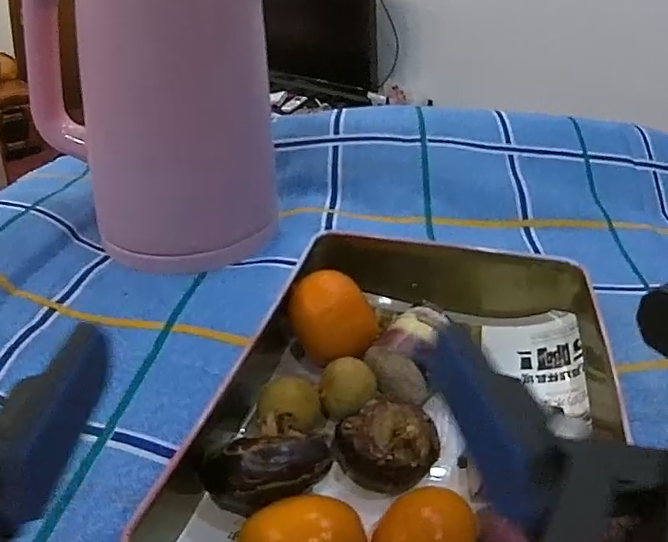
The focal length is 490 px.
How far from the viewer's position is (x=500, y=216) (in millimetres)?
369

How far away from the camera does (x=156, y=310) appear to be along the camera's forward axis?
0.883 feet

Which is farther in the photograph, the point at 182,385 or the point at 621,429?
the point at 182,385

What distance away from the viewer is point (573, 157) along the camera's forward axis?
39.6cm

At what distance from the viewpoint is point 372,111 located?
16.98 inches

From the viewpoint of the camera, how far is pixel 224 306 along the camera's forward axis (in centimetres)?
27.7

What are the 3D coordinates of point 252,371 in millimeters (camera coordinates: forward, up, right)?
(190, -41, -32)

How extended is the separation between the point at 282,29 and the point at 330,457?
2.133 meters

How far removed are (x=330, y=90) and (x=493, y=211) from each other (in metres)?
1.662

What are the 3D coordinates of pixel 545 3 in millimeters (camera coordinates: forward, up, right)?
(1268, 813, 712)

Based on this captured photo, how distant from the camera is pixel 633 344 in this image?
0.247 meters

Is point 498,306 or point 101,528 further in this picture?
point 498,306

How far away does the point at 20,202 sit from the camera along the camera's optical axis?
32.2cm

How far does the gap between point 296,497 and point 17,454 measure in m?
0.098

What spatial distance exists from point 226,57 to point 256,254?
0.446 feet

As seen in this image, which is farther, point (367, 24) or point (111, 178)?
point (367, 24)

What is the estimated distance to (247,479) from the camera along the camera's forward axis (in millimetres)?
149
